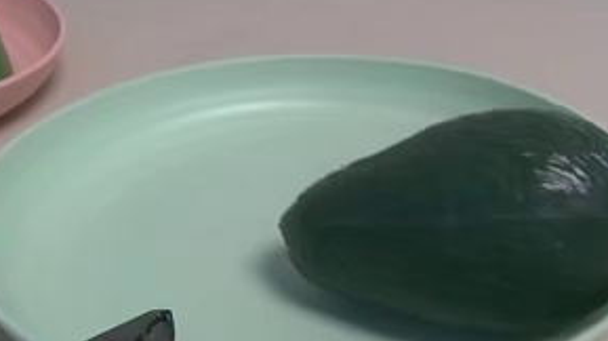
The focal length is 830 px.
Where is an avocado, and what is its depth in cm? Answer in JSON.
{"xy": [505, 217], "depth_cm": 18.9}
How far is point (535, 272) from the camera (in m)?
0.190
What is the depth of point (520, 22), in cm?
40.1
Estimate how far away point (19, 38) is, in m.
0.359
